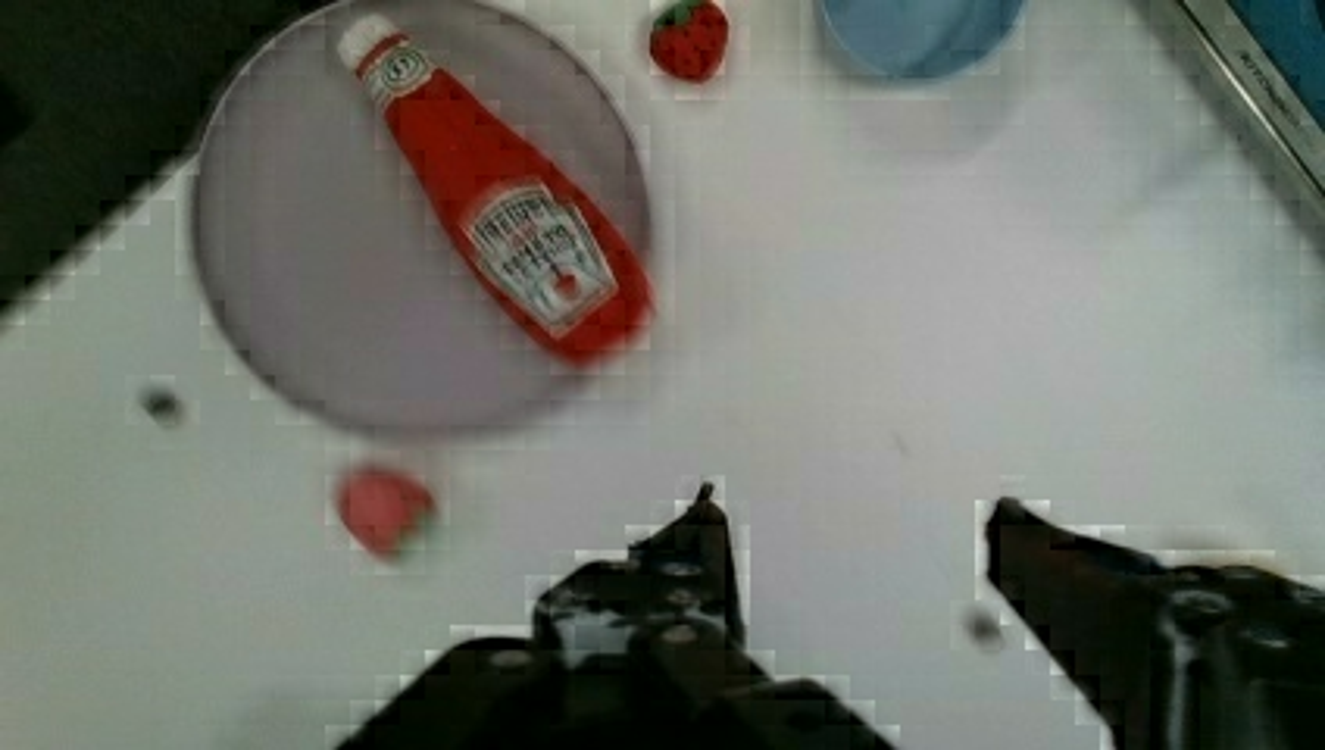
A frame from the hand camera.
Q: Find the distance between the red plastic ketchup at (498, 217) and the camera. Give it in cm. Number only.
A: 49.5
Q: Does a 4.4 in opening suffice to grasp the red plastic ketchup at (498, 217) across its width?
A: Yes.
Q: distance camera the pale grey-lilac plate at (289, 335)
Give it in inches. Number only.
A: 20.8
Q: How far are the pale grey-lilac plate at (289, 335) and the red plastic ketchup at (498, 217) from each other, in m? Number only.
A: 0.139
